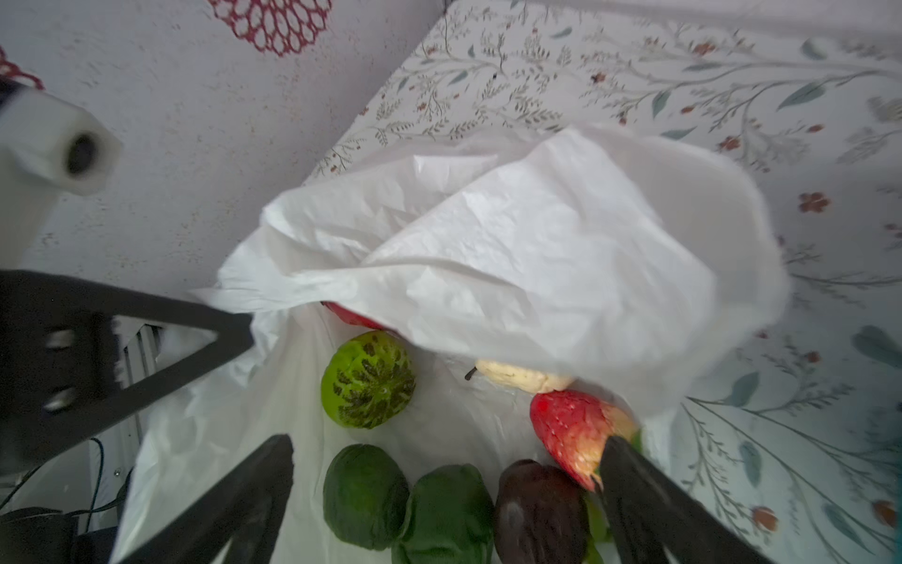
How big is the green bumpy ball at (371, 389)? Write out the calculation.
Actual size ≈ 6.9 cm
Edge pixels: (341, 346), (391, 418)
Apparent size = √((391 - 341)² + (418 - 346)²) = 88 px
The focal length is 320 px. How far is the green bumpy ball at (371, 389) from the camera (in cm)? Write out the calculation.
Distance = focal length · actual size / apparent size = 320 · 6.9 / 88 = 25.1 cm
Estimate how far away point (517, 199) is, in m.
0.108
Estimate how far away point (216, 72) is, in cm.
41.6
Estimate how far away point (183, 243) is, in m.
0.485
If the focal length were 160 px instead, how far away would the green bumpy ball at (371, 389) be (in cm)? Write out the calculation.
Distance = focal length · actual size / apparent size = 160 · 6.9 / 88 = 12.5 cm
